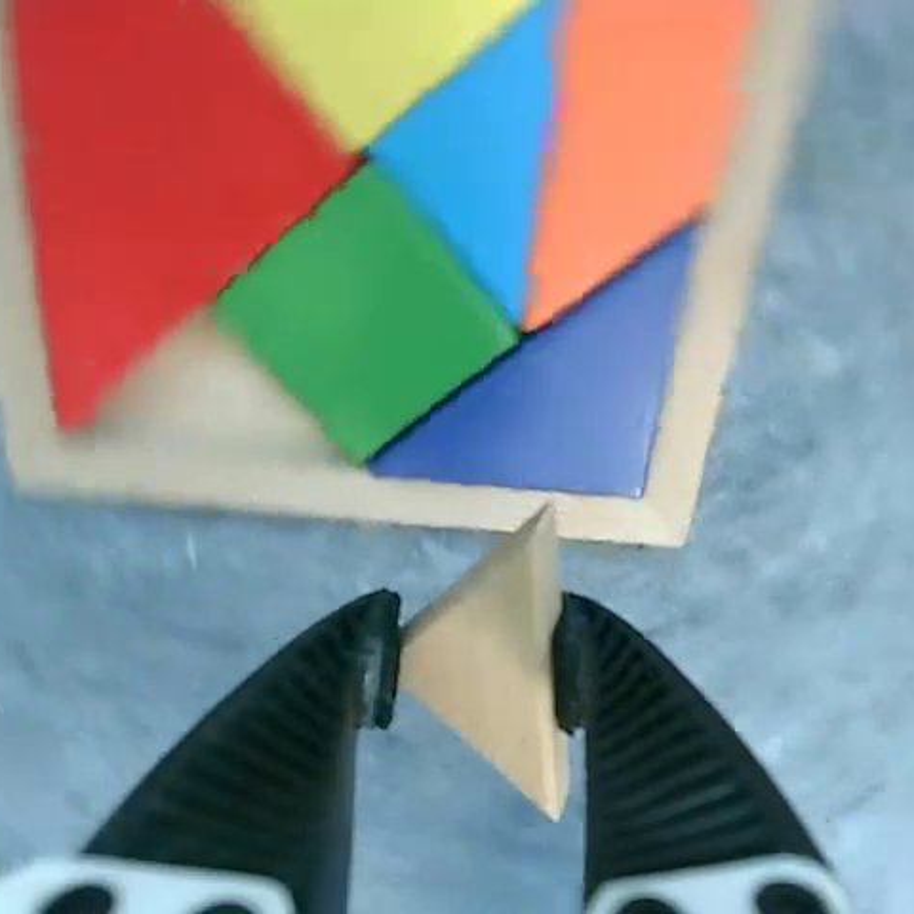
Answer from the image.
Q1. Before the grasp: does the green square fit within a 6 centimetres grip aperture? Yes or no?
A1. Yes

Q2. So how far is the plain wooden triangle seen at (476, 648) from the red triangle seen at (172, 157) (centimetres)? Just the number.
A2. 8.3

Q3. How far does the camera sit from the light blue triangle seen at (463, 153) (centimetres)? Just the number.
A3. 12.4

